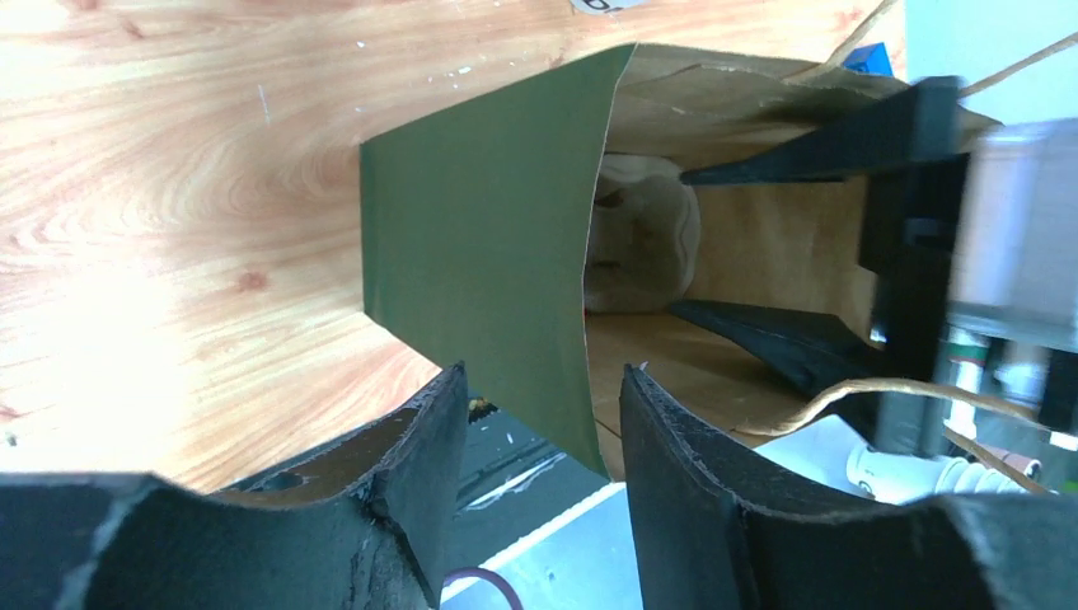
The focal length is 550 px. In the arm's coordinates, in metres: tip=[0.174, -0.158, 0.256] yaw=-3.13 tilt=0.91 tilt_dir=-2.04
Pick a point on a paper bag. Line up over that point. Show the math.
Paper bag: at (477, 174)
Where the gripper would land: (499, 356)
Gap right in the picture ≈ 0.006 m, after correcting for the viewing angle (in raw pixels, the point is left of the landing spot)
Gap up in the picture ≈ 0.059 m
Picture right, in the arm's axes = (cos(yaw), sin(yaw)) = (cos(-3.13), sin(-3.13)) = (-1.000, -0.012)
Picture up, in the arm's axes = (-sin(yaw), cos(yaw)) = (0.012, -1.000)
Move = gap right × picture right + gap up × picture up = 0.006 × (-1.000, -0.012) + 0.059 × (0.012, -1.000) = (-0.005, -0.059) m
Target = tip + move = (0.174, -0.158) + (-0.005, -0.059) = (0.169, -0.217) m
Length of the move = √((-0.005)² + (-0.059)²) = 0.059 m
Lined up before the move (within 0.02 m)? 0.059 ≥ 0.02, so no
